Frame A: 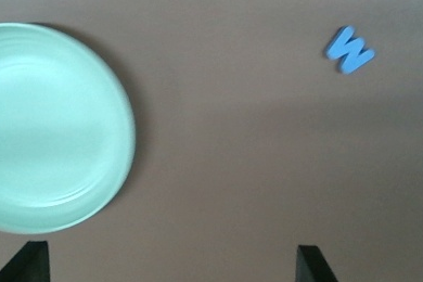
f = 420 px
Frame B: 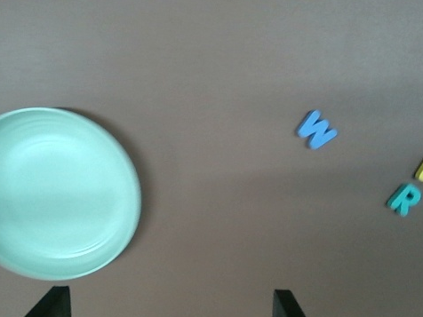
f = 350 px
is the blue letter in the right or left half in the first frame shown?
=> right
